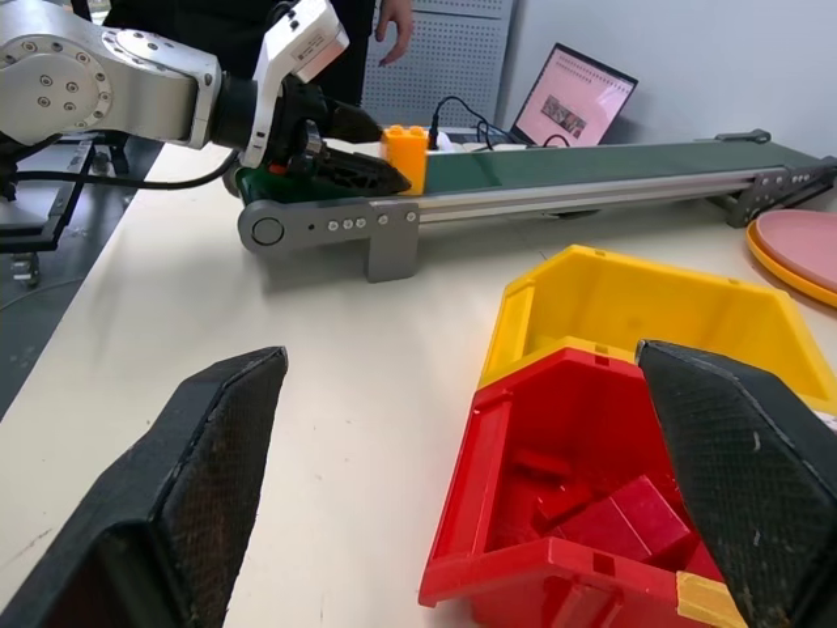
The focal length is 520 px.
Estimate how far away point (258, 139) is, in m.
0.350
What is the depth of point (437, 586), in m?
0.192
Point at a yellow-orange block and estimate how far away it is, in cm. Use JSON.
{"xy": [406, 144], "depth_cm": 40.2}
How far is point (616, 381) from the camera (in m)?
0.247
